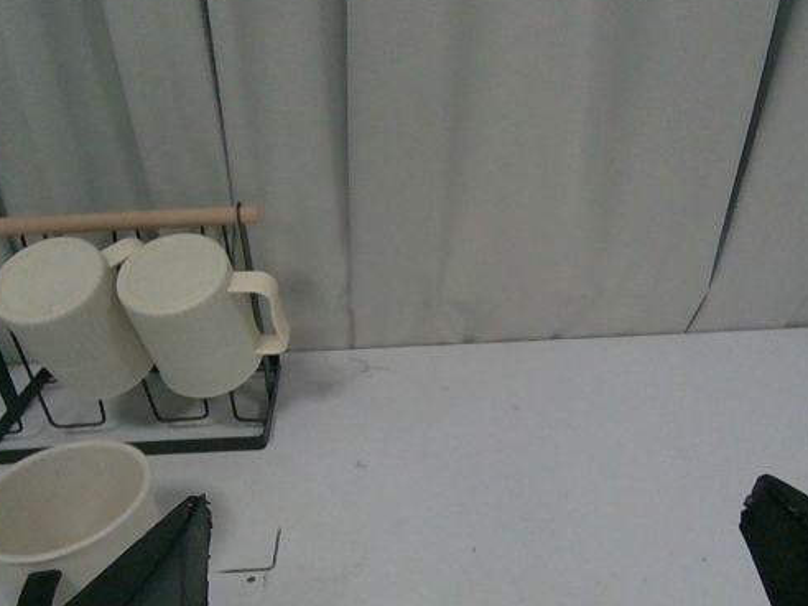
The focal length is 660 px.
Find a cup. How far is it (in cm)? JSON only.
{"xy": [183, 293], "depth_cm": 42.7}
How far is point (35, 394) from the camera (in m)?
0.588
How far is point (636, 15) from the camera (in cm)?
48.0
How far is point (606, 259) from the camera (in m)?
0.607
